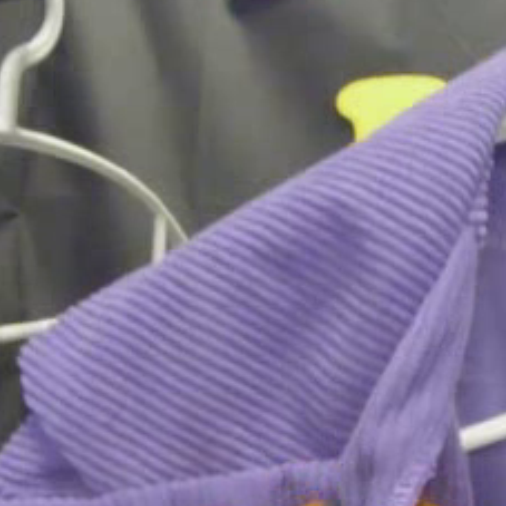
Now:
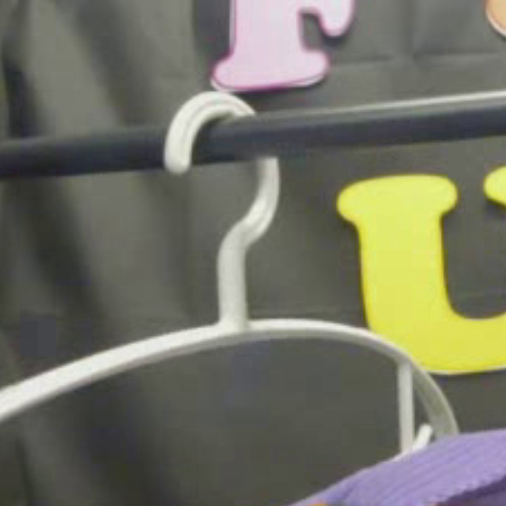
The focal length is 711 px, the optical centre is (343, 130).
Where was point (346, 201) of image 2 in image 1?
[345, 98]
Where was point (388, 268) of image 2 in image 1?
hidden
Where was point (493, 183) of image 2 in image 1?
hidden
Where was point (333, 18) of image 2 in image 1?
out of view
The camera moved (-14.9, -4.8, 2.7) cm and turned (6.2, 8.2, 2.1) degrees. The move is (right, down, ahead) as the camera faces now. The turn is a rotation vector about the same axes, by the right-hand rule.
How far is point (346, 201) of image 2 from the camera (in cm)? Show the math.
In image 1: (345, 98)
Lens distortion: too large to triangulate
Depth by eye ≈ 94.7 cm
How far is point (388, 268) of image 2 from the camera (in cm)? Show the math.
In image 1: hidden, so can't triangulate
Depth by eye ≈ 89.9 cm
